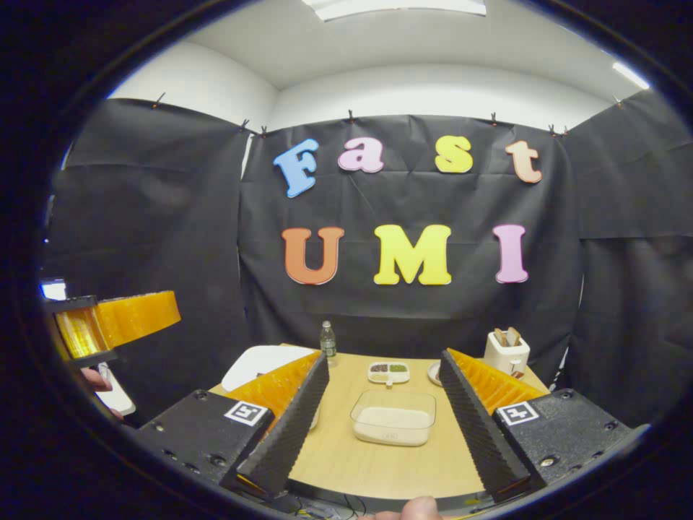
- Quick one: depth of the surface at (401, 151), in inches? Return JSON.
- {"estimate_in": 41.2}
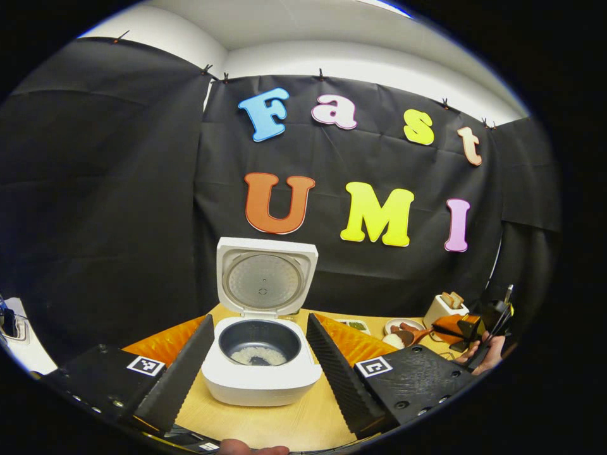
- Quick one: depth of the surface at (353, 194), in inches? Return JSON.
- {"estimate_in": 33.0}
